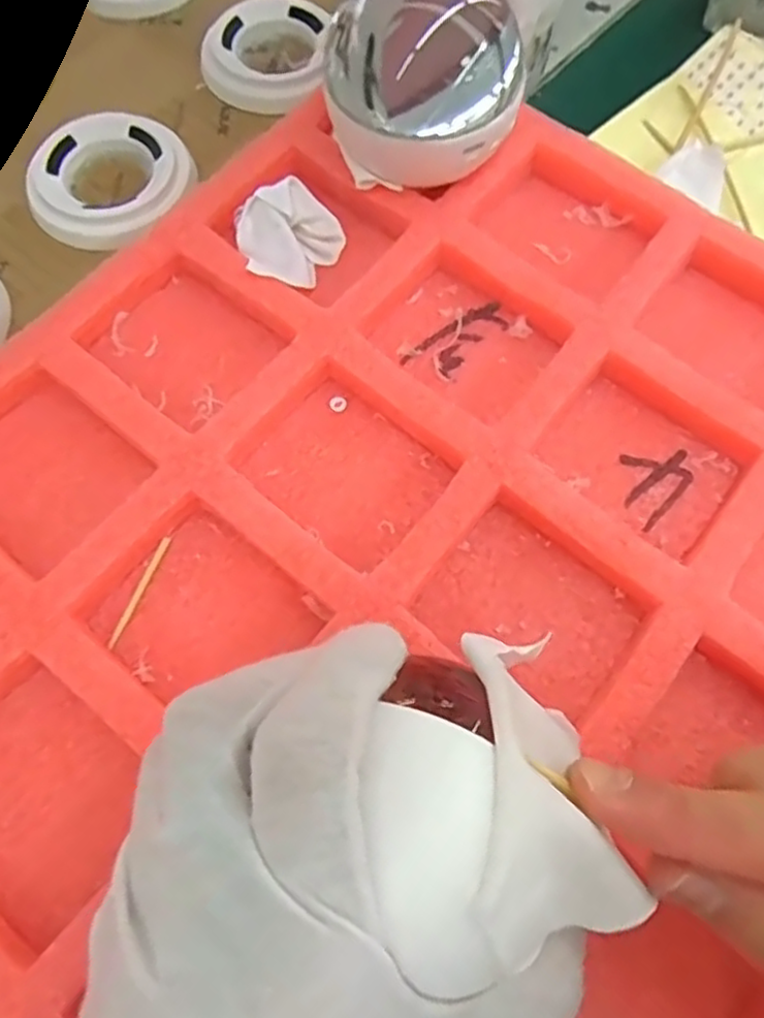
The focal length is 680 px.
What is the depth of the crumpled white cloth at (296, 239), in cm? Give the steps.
Opposite edges: (239, 208), (316, 285)
Real size ≈ 4.4 cm
Apparent size = √((316 − 239)² + (285 − 208)²) = 109 px
Distance = focal length × real size / apparent size = 680 × 4.4 / 109 = 27.4 cm
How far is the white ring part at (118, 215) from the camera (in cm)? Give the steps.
Opposite edges: (25, 179), (198, 179)
Real size ≈ 7.6 cm
Apparent size = 198 − 25 = 173 px
Distance = focal length × real size / apparent size = 680 × 7.6 / 173 = 29.9 cm
